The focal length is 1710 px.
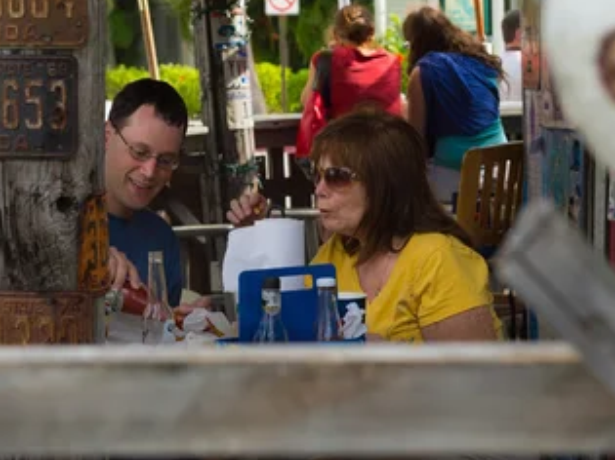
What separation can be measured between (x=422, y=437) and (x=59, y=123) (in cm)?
168

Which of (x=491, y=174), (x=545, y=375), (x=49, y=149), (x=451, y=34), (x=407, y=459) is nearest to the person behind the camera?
(x=545, y=375)

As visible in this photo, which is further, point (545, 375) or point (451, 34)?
point (451, 34)

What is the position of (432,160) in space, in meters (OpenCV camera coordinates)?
(0.60, -0.33, 8.18)

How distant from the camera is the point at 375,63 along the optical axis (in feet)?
30.8

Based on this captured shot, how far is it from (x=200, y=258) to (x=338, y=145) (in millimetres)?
3355

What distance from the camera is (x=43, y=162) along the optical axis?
3484 mm

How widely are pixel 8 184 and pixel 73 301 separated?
0.27 meters

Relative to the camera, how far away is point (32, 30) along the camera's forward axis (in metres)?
3.44

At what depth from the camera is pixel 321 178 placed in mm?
4471

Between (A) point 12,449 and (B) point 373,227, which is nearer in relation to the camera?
(A) point 12,449

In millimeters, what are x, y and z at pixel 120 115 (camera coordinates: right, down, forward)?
(-551, -336, 5031)

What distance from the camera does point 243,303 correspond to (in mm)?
3902

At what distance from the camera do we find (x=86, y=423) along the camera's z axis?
79.2 inches

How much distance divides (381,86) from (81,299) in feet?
19.7

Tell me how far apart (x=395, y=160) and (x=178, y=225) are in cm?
419

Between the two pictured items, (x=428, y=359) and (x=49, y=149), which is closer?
(x=428, y=359)

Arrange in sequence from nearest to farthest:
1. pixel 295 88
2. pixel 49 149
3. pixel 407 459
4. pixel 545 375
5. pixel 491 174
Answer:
1. pixel 545 375
2. pixel 49 149
3. pixel 407 459
4. pixel 491 174
5. pixel 295 88

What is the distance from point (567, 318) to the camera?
1780mm

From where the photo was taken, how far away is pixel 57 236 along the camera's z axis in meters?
3.51

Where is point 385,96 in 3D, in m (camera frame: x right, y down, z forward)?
(0.43, -0.74, 9.44)

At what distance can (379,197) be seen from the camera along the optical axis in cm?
442

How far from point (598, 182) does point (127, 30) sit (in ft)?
97.6
